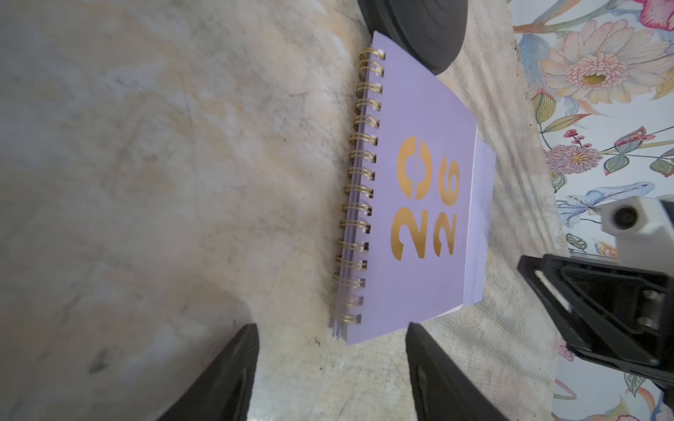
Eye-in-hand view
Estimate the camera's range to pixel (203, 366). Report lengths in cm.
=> 8.7 centimetres.
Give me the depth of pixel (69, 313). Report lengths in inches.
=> 2.6 inches.
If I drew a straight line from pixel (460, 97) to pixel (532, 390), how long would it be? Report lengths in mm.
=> 540 millimetres.
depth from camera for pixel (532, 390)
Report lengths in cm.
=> 44.2 centimetres.
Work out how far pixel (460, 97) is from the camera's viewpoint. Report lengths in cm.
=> 21.3 centimetres.
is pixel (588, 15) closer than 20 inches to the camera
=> Yep.
